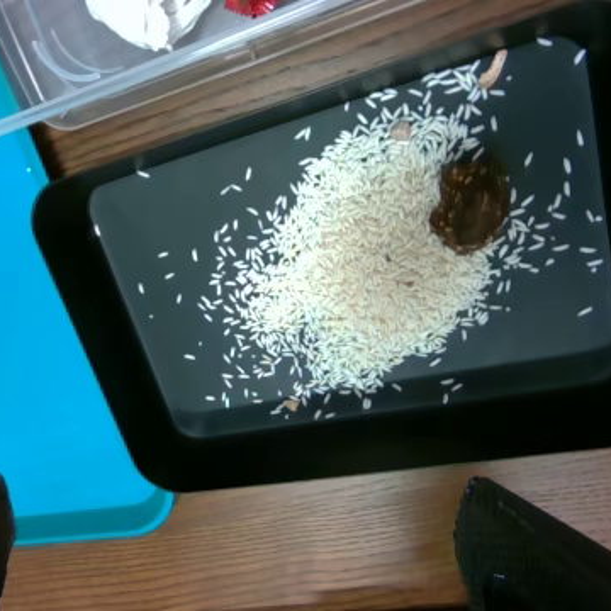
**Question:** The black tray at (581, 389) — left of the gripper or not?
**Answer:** no

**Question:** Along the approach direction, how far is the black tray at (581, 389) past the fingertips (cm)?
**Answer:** Something like 16.4 cm.

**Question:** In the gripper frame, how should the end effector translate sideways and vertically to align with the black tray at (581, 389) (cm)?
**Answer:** It's 17.7 cm to the right and 8.4 cm down.

